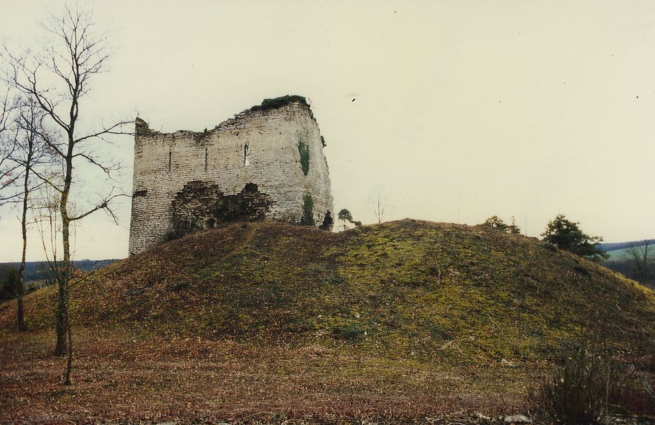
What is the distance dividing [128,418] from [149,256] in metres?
18.3

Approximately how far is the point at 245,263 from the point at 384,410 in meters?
13.8

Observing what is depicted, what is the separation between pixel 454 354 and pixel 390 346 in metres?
1.86

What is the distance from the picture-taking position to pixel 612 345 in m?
14.4

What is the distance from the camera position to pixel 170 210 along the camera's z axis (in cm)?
2972

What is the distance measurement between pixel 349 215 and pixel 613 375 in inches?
1172

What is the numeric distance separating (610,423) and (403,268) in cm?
1434

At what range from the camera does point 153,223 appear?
29.9 m

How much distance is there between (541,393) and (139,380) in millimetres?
8861

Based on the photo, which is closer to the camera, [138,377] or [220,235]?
[138,377]

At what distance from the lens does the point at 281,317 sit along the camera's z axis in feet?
52.9

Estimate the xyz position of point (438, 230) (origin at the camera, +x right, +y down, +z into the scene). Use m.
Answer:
(5.78, 0.93, 24.39)

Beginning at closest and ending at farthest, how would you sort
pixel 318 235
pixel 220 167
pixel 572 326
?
pixel 572 326
pixel 318 235
pixel 220 167

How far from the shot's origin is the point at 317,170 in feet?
97.1

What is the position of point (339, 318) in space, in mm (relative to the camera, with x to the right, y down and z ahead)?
(391, 3587, 15875)

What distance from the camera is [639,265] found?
125 ft

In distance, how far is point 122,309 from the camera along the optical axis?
18.2m

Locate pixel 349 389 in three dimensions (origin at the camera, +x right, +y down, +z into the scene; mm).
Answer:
(484, 3813, 10102)

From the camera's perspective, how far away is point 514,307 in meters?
16.9

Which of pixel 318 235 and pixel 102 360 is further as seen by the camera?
pixel 318 235

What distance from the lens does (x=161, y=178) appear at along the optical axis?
3031cm

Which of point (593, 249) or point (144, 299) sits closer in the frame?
point (144, 299)

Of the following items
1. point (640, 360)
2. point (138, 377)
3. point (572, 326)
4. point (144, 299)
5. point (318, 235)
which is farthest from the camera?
point (318, 235)
